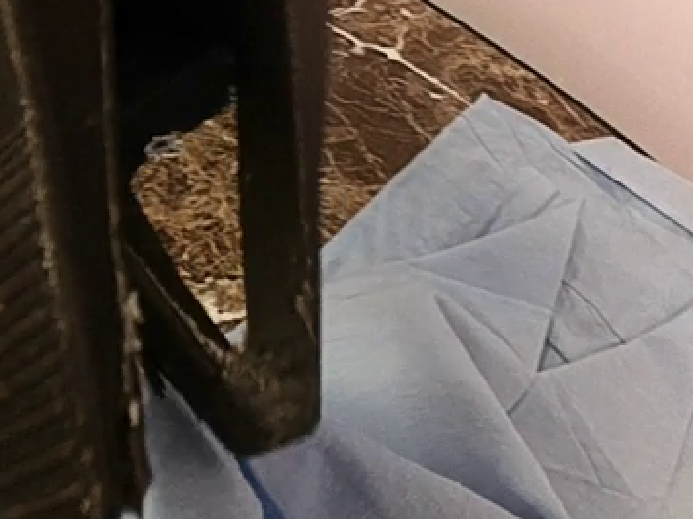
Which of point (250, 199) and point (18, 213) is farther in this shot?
point (250, 199)

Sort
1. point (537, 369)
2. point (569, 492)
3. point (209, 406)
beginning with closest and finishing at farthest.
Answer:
point (209, 406) → point (569, 492) → point (537, 369)

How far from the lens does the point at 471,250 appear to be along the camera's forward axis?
0.38 m

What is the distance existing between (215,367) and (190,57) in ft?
0.15

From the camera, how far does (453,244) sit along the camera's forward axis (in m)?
0.38

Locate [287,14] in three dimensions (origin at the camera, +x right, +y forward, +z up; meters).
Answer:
(-0.008, 0.090, 0.035)

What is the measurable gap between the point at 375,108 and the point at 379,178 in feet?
0.23

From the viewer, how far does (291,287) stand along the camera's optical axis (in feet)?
0.29

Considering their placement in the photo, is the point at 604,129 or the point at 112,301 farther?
the point at 604,129

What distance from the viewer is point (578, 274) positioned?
378mm

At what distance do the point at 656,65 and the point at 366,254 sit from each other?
288 mm

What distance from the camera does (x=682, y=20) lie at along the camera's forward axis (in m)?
0.43

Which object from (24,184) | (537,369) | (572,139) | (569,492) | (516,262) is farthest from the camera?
(572,139)

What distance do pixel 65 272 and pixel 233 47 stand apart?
0.06m

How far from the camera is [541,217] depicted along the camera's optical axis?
397 mm

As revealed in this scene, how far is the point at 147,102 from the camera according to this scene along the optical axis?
0.324ft

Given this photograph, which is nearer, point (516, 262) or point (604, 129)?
point (516, 262)

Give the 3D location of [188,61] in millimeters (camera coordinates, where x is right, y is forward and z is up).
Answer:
(-24, 96, 30)

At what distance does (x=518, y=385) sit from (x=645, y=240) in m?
0.14

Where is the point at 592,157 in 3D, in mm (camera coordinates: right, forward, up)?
(167, 430, 67)

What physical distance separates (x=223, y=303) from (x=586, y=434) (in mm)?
199

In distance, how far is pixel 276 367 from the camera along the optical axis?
0.09m

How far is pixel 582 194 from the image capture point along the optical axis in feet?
1.35
